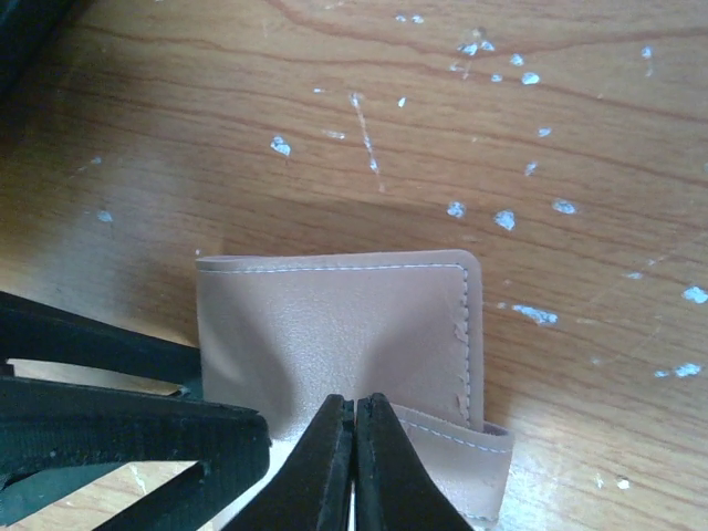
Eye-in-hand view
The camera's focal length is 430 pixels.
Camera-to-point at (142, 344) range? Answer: 0.119 meters
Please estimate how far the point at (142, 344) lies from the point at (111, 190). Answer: 0.056 meters
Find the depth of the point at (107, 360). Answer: 0.116 meters
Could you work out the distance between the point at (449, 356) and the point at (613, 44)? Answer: 0.080 meters
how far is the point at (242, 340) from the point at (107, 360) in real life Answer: 0.041 meters
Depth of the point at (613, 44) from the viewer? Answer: 0.097 meters
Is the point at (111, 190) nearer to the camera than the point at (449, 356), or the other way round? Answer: the point at (449, 356)
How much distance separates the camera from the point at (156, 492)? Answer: 0.093 meters
